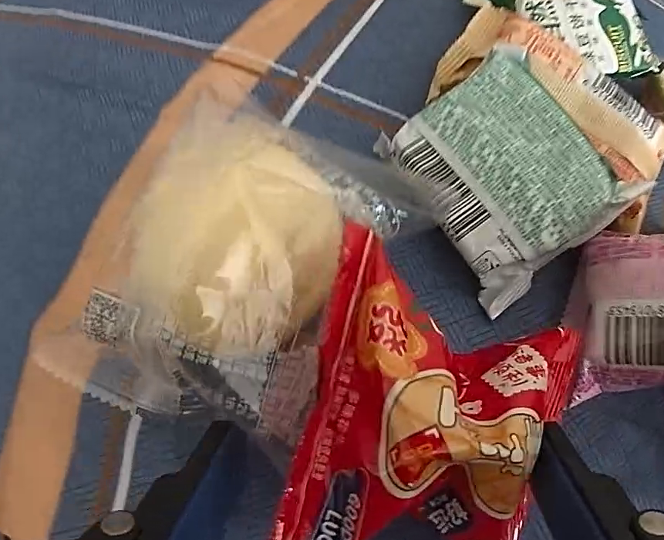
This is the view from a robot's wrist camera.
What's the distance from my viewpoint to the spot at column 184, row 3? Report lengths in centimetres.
roughly 19.7 cm

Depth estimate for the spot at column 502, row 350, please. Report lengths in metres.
roughly 0.113 m

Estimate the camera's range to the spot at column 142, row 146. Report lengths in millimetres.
roughly 162 mm

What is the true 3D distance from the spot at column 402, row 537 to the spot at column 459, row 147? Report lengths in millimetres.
roughly 114 mm

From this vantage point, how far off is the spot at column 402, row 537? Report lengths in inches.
roughly 4.5 in

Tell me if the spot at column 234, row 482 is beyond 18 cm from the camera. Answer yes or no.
no

